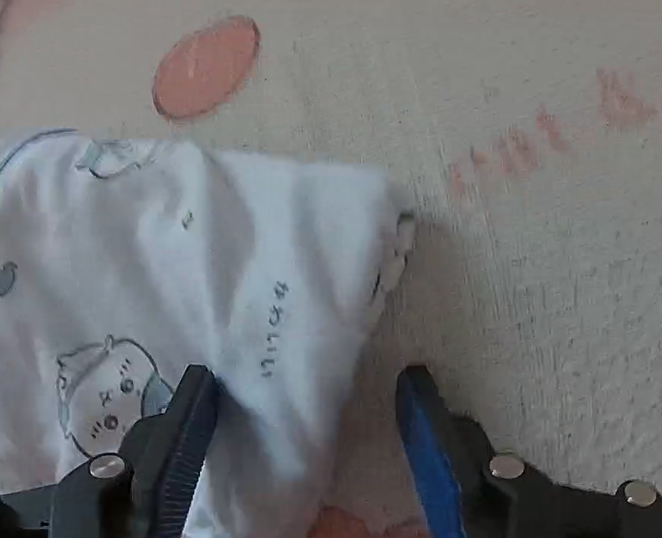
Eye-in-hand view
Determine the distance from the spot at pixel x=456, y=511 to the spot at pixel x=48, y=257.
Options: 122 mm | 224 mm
122 mm
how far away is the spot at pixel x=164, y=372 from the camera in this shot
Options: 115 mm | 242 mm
115 mm
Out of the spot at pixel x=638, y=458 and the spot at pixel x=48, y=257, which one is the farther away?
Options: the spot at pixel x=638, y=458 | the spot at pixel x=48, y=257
the spot at pixel x=48, y=257
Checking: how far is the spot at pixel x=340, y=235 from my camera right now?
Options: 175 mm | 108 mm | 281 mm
108 mm
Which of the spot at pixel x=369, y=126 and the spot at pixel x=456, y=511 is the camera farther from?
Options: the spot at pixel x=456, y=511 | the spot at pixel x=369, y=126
the spot at pixel x=369, y=126
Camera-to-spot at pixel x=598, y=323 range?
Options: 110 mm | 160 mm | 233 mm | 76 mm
110 mm
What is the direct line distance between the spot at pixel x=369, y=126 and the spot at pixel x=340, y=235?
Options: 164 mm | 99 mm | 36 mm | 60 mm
60 mm
